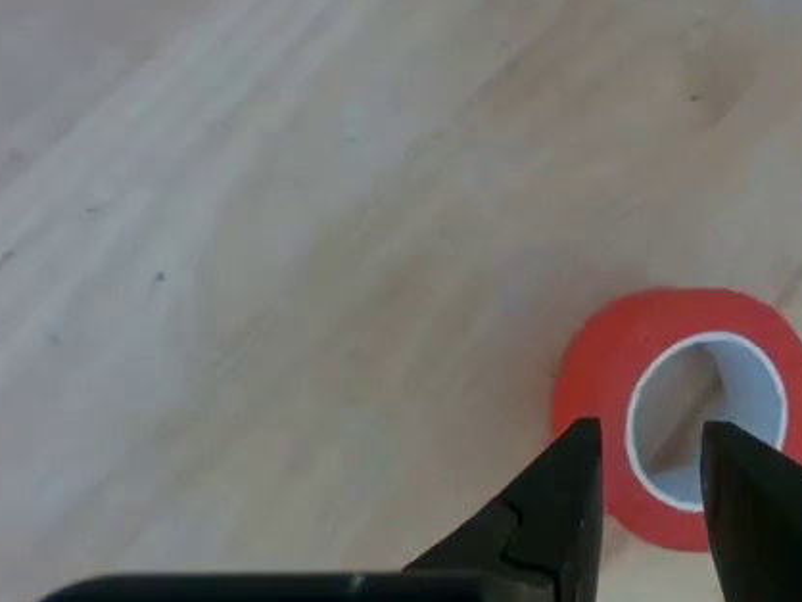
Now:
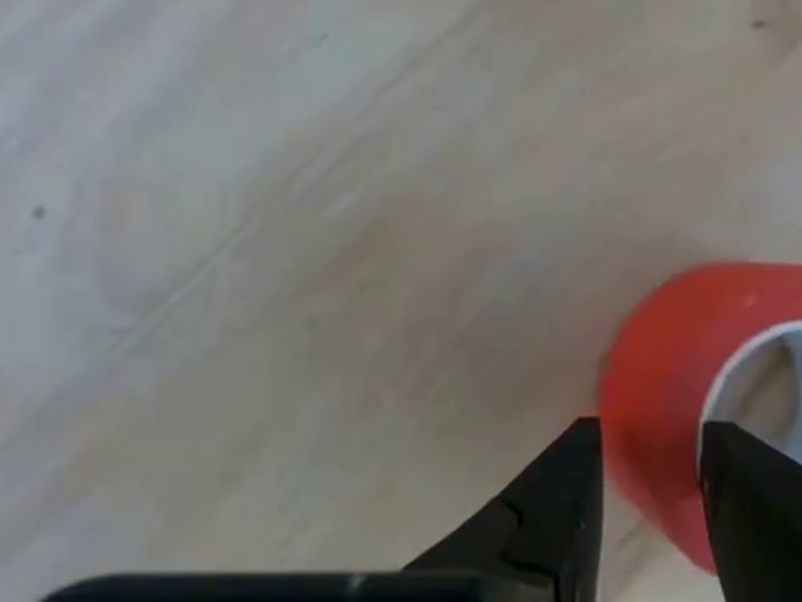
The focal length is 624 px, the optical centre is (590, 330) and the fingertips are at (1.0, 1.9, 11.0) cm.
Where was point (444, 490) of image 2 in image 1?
[442, 484]
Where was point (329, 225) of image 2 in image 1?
[362, 276]
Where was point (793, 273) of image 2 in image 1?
[701, 295]
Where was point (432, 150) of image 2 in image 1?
[439, 214]
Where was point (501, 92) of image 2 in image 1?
[492, 166]
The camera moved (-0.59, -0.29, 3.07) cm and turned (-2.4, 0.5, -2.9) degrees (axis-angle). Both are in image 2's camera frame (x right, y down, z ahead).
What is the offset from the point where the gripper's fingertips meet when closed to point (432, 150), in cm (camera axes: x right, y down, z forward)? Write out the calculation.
In image 1: (439, 214)
Lens distortion: small
Corrected for the turn = (439, 214) rotated by (2.4, -0.5, 2.9) degrees = (439, 179)
Shift in y = 179 − 150 = 29 px
Pixels from centre = 179 − 330 = -151 px
Depth = (focal length × move down − pixels from centre × move ahead) / shift = (624 × (-0.29) − (-151) × 3.07) / 29 = (-180.96 − (-463.57)) / 29 = 282.61 / 29 = 9.7 cm
Right of the camera = (x − centre x) × depth / focal length = (432 − 590) × 9.7 / 624 = -2.5 cm
Down from the camera = (y − centre y) × depth / focal length = (150 − 330) × 9.7 / 624 = -2.8 cm
From the fingertips = (right, down, depth) − fingertips = (-2.5, -2.8, 9.7) − (1.0, 1.9, 11.0) = (-3.5, -4.7, -1.3) cm
Is that point where the fingertips would close? no
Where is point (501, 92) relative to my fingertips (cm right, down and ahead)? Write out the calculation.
In image 1: (492, 166)
Lens distortion: small
Corrected for the turn = (492, 166) rotated by (2.4, -0.5, 2.9) degrees = (494, 133)
Shift in y = 133 − 92 = 41 px
Pixels from centre = 133 − 330 = -197 px
Depth = (focal length × move down − pixels from centre × move ahead) / shift = (624 × (-0.29) − (-197) × 3.07) / 41 = (-180.96 − (-604.79)) / 41 = 423.83 / 41 = 10.3 cm
Right of the camera = (x − centre x) × depth / focal length = (501 − 590) × 10.3 / 624 = -1.5 cm
Down from the camera = (y − centre y) × depth / focal length = (92 − 330) × 10.3 / 624 = -3.9 cm
From the fingertips = (right, down, depth) − fingertips = (-1.5, -3.9, 10.3) − (1.0, 1.9, 11.0) = (-2.5, -5.8, -0.7) cm
Is that point where the fingertips would close? no
